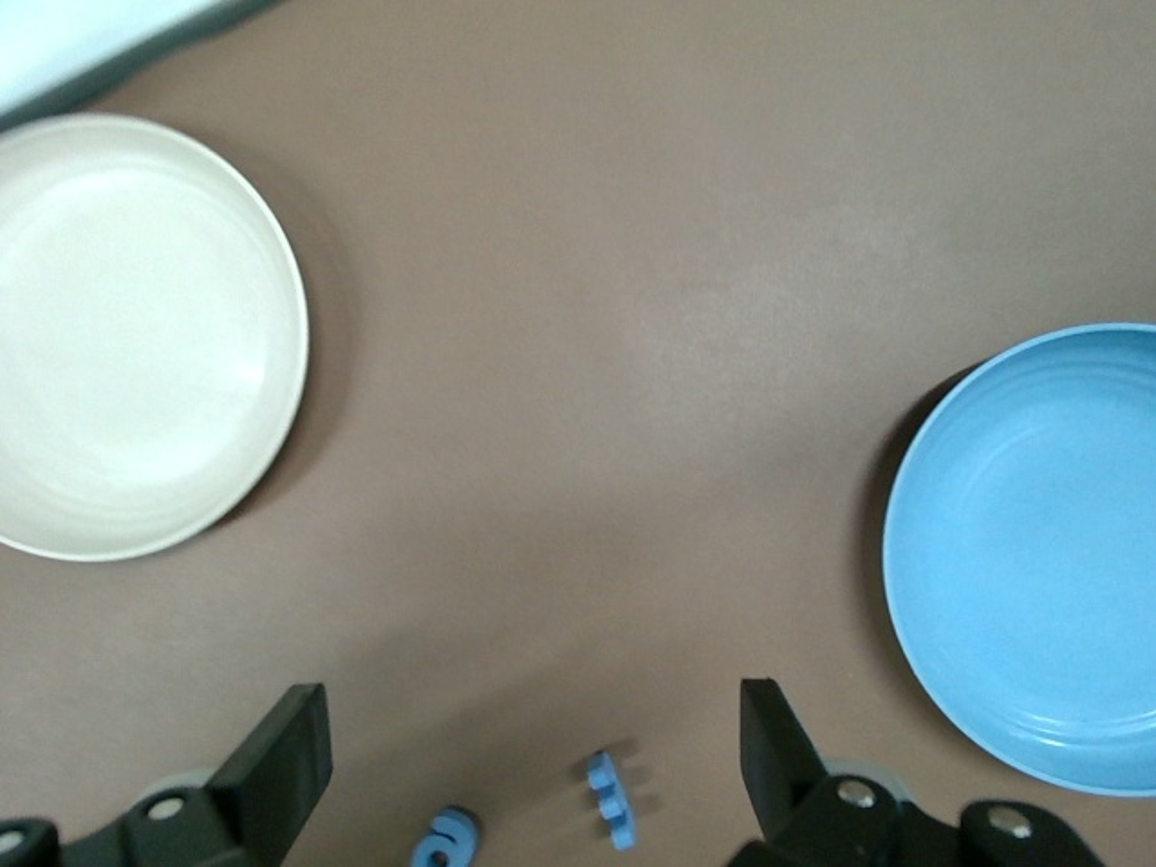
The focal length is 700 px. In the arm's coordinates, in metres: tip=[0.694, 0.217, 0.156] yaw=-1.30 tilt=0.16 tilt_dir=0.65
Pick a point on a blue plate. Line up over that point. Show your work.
Blue plate: at (1021, 510)
Going straight down, the gripper lands at: (577, 577)
Error right in the image ≈ 0.202 m
Error up in the image ≈ 0.028 m
Image right, in the arm's axes = (cos(yaw), sin(yaw)) = (cos(-1.30), sin(-1.30)) = (0.267, -0.964)
Image up, in the arm's axes = (-sin(yaw), cos(yaw)) = (0.964, 0.267)
Move = error right × image right + error up × image up = 0.202 × (0.267, -0.964) + 0.028 × (0.964, 0.267) = (0.081, -0.187) m
New position = tip + move = (0.694, 0.217) + (0.081, -0.187) = (0.775, 0.030) m
Distance to move = √(0.081² + (-0.187)²) = 0.204 m
Lined up to begin with (within 0.02 m)? 0.204 ≥ 0.02, so no
